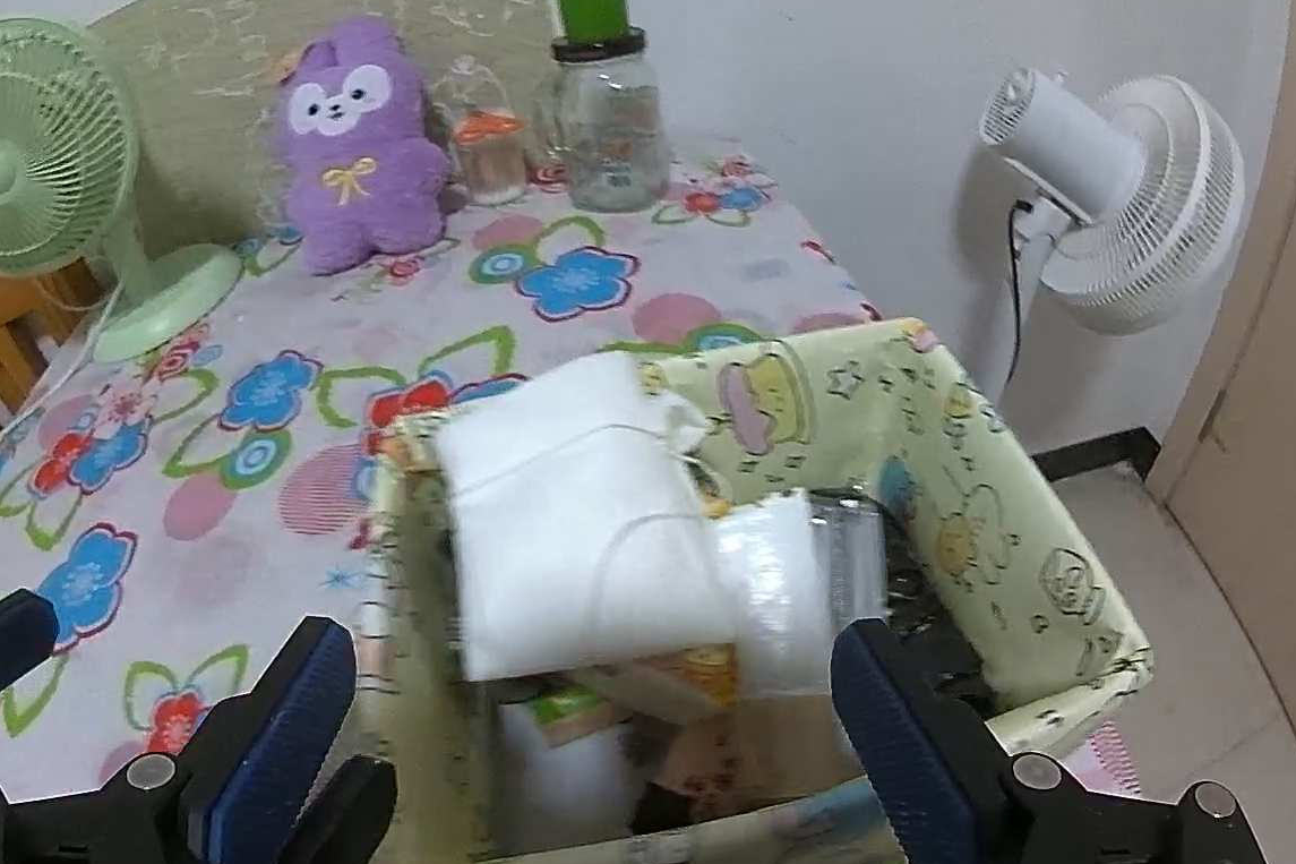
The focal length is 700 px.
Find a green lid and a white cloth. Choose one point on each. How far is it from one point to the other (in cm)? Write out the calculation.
Green lid: pixel (593, 5), depth ≈ 42.9 cm
White cloth: pixel (581, 541), depth ≈ 17.1 cm
Gap across the image ≈ 33.6 cm
Depth gap = 42.9 - 17.1 = 25.8 cm
Total distance = √(gap across the image² + depth gap²) = √(33.6² + 25.8²) = 42.4 cm
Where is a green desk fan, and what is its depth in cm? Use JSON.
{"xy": [15, 204], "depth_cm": 35.8}
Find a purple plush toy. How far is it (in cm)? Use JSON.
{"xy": [354, 147], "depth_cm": 49.4}
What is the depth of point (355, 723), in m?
0.150
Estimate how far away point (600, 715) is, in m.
0.225
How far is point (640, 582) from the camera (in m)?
0.168
